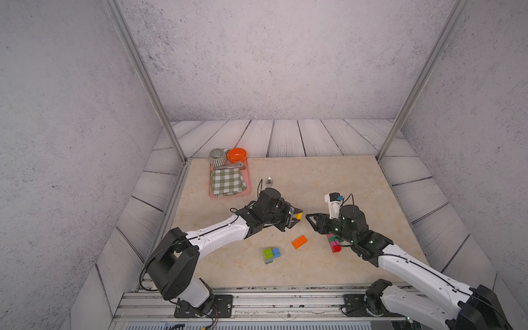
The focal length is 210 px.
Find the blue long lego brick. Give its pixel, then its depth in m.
(276, 252), 0.825 m
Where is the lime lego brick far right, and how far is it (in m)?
(267, 253), 0.803 m
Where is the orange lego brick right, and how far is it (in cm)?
(299, 242), 90.2 cm
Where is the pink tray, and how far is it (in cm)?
(245, 173), 115.7 cm
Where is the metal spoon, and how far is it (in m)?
(269, 181), 1.103 m
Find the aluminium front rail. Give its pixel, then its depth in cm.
(316, 300), 76.9 cm
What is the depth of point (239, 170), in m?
1.169
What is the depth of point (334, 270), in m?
0.831
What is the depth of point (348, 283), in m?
0.803
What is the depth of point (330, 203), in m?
0.730
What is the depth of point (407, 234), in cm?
93.1
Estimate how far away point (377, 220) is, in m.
0.975
